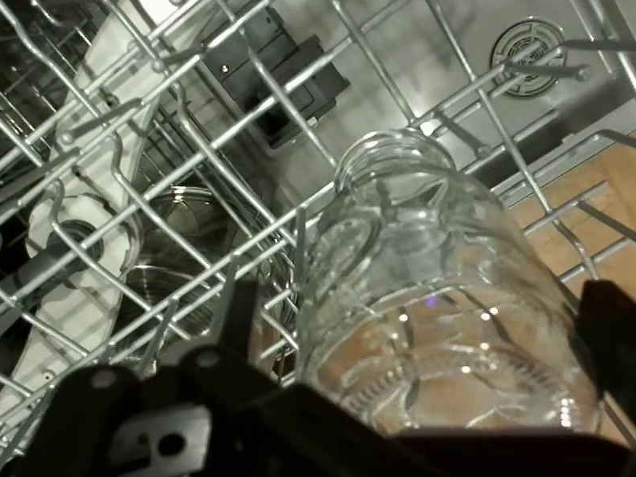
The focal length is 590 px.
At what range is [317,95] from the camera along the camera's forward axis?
0.66m

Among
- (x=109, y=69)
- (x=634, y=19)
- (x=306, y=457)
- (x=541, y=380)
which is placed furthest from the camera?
(x=634, y=19)

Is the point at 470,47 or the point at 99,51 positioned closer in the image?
the point at 99,51

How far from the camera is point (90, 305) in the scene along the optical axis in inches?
13.75

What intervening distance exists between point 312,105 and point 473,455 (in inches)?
23.92

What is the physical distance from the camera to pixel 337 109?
0.69 m

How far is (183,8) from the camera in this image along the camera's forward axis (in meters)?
0.28

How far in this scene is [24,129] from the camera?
68.4cm

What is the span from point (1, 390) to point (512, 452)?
1.307ft

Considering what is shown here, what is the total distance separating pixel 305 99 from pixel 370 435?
2.005 ft

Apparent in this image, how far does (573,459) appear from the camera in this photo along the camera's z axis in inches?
3.59

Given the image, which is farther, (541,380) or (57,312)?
(57,312)

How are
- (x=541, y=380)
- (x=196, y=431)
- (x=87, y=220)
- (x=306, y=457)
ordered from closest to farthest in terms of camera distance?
(x=306, y=457) → (x=196, y=431) → (x=541, y=380) → (x=87, y=220)

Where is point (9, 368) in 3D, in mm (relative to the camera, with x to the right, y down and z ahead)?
(-194, 82, 366)

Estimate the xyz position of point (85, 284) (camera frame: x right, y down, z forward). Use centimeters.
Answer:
(-13.6, 2.7, 34.0)

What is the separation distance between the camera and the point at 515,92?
2.200 feet

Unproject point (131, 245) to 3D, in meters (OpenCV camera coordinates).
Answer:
(-0.107, 0.004, 0.336)

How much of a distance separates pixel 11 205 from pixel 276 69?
40.9 centimetres

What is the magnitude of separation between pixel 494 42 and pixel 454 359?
0.60 meters

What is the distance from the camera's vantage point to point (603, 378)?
5.81 inches

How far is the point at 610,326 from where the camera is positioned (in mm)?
144

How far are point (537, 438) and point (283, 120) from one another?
0.62 m

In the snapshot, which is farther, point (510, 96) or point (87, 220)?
point (510, 96)
